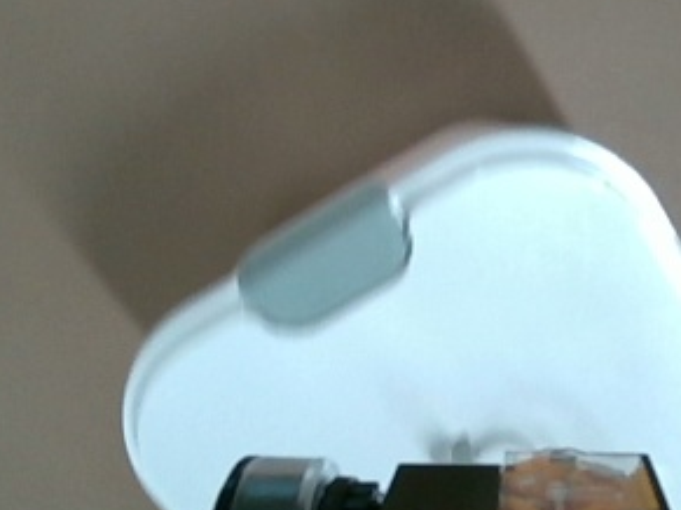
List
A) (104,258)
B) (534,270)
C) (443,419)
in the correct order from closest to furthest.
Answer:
(534,270) < (443,419) < (104,258)

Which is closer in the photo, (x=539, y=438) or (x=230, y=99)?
(x=539, y=438)

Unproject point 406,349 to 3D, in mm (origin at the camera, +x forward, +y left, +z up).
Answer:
(356, -26, -37)

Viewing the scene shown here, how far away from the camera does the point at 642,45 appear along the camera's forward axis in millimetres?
460

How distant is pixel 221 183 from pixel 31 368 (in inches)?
6.00

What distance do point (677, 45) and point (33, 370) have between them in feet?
1.295

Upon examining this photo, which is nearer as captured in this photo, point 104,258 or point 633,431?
point 633,431

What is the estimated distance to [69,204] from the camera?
0.503 metres

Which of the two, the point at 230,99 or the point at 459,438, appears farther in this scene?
the point at 230,99

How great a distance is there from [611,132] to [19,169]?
309 mm

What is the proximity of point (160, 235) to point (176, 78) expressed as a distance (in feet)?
0.279

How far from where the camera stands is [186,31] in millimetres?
469

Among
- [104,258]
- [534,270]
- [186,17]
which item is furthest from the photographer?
[104,258]

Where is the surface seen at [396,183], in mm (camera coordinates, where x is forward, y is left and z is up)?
(343, -22, 27)

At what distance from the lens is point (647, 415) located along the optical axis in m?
0.366

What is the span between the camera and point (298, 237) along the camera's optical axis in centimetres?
34.5

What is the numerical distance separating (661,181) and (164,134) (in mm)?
267

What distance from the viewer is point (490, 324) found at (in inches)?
13.86

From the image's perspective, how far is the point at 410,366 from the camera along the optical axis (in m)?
0.359

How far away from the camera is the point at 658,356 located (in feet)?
1.166

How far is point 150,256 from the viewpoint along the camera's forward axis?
512 mm

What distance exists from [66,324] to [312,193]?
0.505ft

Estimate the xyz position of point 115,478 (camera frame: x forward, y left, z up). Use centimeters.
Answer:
(56.3, 12.9, -13.1)
